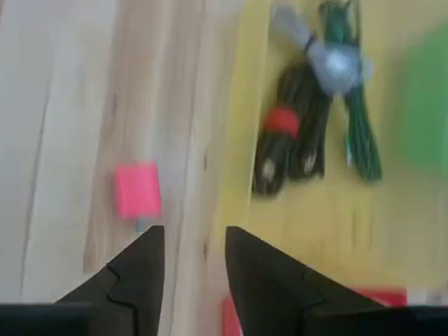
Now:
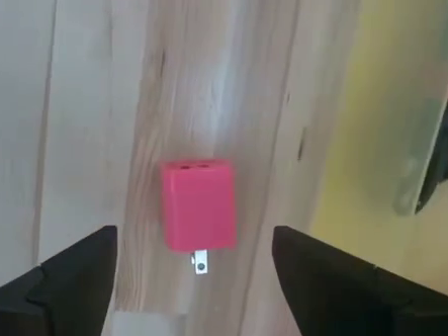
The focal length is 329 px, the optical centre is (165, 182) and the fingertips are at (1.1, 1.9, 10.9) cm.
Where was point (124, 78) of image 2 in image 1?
[91, 113]
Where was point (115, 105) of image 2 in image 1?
[85, 131]
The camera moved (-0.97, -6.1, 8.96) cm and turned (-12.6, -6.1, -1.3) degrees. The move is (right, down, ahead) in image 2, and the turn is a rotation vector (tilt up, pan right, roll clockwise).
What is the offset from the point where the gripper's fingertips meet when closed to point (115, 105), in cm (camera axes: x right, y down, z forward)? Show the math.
Same point in image 1: (85, 131)
Lens distortion: small
Corrected for the turn = (85, 131) rotated by (12.6, 6.1, 1.3) degrees = (120, 53)
Parallax in y = 53 - 105 = -52 px
Pixels from centre = 53 - 182 = -129 px
Depth = (focal length * move down - pixels from centre * move ahead) / parallax = (329 * (-6.1) - (-129) * 8.96) / (-52) = (-2006.9 - (-1155.84)) / (-52) = -851.06 / (-52) = 16.4 cm
Right of the camera = (x - centre x) * depth / focal length = (115 - 165) * 16.4 / 329 = -2.5 cm
Down from the camera = (y - centre y) * depth / focal length = (105 - 182) * 16.4 / 329 = -3.8 cm
From the fingertips = (right, down, depth) - fingertips = (-2.5, -3.8, 16.4) - (1.1, 1.9, 10.9) = (-3.6, -5.7, 5.5) cm
Between the fingers? no
